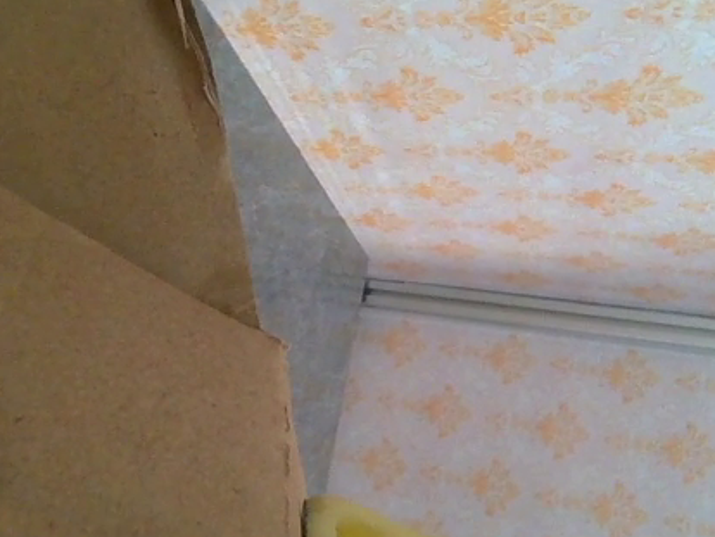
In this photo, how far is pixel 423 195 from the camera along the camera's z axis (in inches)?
22.18

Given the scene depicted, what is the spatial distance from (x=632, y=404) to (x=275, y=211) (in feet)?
1.55

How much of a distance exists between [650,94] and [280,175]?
23.2cm

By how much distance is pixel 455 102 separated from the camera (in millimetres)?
419

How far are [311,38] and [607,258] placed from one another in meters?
0.38

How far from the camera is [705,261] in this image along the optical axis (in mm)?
600

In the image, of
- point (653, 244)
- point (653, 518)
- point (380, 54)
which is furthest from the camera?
point (653, 518)

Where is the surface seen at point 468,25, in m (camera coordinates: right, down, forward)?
(0.054, -0.121, 0.347)

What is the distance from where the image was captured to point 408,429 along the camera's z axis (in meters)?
0.78

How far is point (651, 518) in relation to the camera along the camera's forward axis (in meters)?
0.70

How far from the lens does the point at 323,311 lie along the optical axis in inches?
24.05

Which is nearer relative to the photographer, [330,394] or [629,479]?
[330,394]

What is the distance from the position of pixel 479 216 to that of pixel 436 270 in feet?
0.58

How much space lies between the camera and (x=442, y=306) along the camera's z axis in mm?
800

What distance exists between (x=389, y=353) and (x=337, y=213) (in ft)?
0.84

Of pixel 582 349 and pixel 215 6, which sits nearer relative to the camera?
pixel 215 6

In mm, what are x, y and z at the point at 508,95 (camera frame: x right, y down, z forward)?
(86, -99, 403)

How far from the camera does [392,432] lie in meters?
0.78

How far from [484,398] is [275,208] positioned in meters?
0.41

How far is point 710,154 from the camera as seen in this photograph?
0.43 m

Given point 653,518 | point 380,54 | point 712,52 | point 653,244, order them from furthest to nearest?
point 653,518 → point 653,244 → point 380,54 → point 712,52

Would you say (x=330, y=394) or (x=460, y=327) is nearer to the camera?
(x=330, y=394)

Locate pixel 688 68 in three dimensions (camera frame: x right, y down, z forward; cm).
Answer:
(16.3, -9.9, 35.7)
